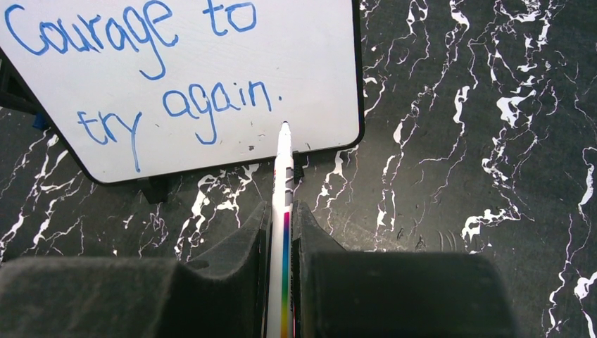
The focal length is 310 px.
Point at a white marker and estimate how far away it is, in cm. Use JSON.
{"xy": [284, 162], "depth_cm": 15.5}
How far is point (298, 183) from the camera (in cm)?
33.5
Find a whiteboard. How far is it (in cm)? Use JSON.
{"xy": [310, 63], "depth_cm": 26.3}
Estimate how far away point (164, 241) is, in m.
0.327
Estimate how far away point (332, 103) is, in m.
0.284
